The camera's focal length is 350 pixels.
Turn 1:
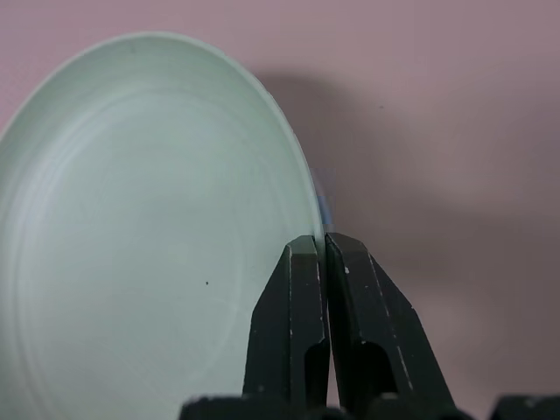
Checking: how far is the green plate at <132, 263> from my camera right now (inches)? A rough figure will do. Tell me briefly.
Somewhere near 6 in.

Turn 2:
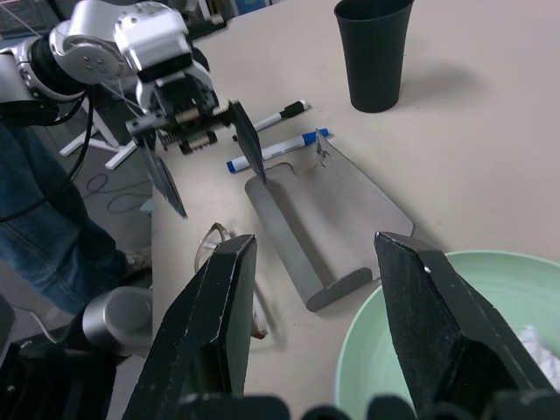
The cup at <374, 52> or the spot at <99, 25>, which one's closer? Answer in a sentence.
The spot at <99, 25> is in front.

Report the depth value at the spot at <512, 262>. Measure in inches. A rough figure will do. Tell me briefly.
About 9 in.

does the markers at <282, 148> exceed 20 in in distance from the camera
No

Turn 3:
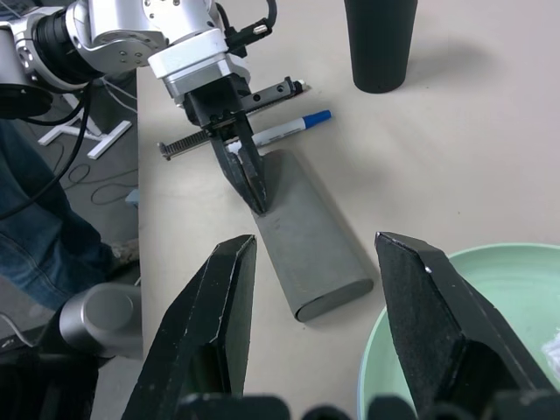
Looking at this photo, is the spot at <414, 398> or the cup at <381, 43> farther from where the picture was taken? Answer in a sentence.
I think the cup at <381, 43>.

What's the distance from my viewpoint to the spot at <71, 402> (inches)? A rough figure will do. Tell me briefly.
13 in.

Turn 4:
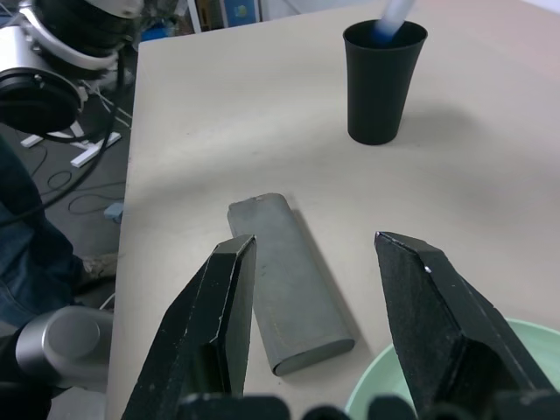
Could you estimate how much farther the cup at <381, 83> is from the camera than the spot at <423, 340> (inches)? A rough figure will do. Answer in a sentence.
It's 10 in deeper.

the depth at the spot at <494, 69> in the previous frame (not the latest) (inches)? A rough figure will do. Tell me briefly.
Roughly 14 in.

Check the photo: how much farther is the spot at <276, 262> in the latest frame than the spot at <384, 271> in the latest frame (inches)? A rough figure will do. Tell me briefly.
7 in more distance.

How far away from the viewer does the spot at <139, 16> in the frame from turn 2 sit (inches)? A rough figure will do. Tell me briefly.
Roughly 10 in.

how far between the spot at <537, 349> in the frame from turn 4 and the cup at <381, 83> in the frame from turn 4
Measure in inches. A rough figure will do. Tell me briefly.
approx 10 in

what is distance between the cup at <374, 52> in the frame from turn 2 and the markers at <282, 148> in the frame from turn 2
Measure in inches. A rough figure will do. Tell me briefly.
About 5 in.

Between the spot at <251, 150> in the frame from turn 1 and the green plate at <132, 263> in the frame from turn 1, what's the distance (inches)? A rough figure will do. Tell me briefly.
~3 in

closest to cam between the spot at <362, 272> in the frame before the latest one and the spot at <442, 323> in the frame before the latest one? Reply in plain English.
the spot at <442, 323> in the frame before the latest one

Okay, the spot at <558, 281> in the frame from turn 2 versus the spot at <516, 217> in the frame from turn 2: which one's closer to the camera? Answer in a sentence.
The spot at <558, 281> in the frame from turn 2 is nearer the lens.

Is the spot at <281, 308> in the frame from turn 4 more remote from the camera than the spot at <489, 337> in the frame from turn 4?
Yes

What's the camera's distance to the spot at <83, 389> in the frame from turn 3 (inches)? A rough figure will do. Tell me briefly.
Roughly 14 in.

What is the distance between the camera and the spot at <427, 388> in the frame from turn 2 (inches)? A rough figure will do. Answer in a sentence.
It's 3 in away.

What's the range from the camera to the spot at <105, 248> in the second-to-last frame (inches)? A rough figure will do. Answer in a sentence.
That's 40 in.

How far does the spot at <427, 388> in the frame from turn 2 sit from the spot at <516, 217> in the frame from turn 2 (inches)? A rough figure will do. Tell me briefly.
Roughly 11 in.

